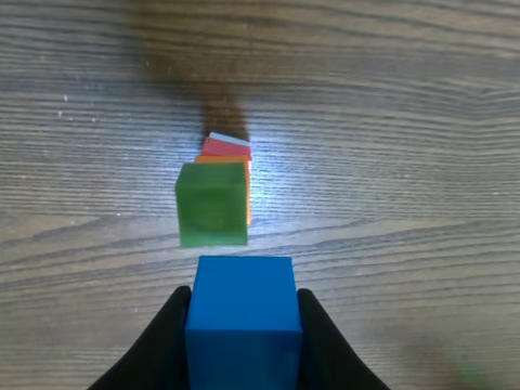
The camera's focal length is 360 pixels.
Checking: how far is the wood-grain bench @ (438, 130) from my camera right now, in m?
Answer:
0.23 m
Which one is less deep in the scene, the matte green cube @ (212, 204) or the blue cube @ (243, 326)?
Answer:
the blue cube
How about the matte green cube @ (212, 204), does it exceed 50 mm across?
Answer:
no
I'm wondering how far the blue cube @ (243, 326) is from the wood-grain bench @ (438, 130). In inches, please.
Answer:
8 in
